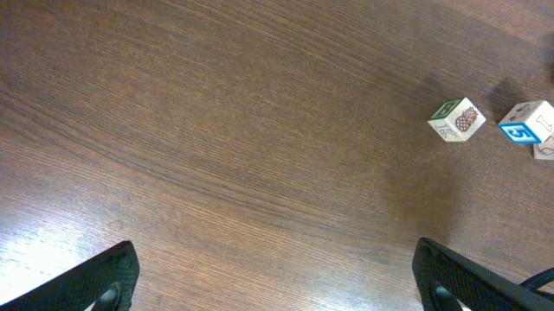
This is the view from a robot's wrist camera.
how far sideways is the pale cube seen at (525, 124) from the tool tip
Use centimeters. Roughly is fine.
Right by 24 cm

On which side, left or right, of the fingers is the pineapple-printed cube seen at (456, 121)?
Right

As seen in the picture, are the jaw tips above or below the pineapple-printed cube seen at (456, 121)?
Below

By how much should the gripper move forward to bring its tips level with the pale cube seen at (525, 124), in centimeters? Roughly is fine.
18 cm

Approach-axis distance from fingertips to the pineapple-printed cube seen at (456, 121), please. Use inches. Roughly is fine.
7 in

